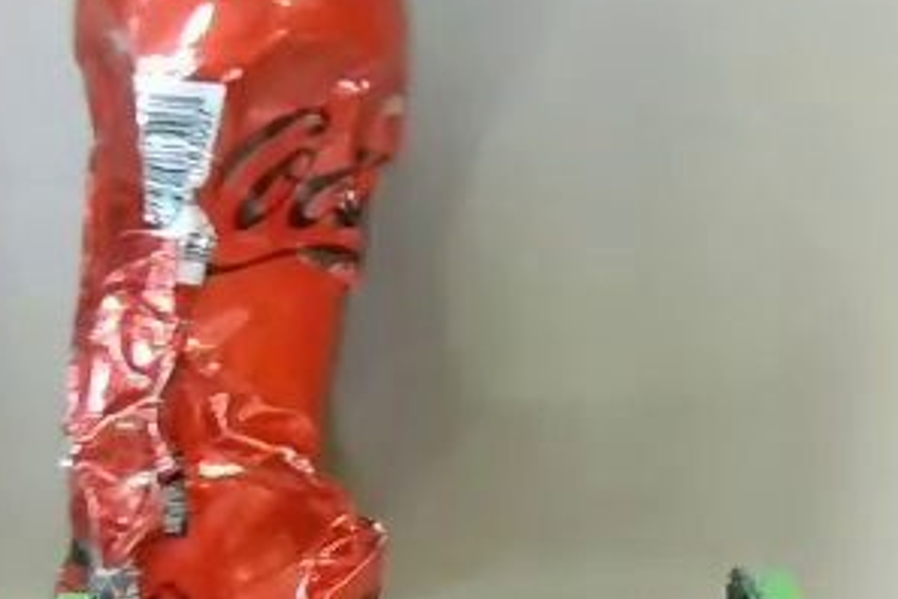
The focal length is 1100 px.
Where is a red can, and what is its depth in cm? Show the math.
Location: (219, 391)
Opposite edges: (75, 335), (338, 341)
Size in the image = sqrt((338 - 75)**2 + (341 - 335)**2) = 263 px
Physical size ~ 4.1 cm
Depth = focal length * physical size / size in the image = 1100 * 4.1 / 263 = 17.1 cm
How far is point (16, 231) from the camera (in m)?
0.192
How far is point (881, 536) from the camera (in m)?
0.215
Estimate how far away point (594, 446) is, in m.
0.207
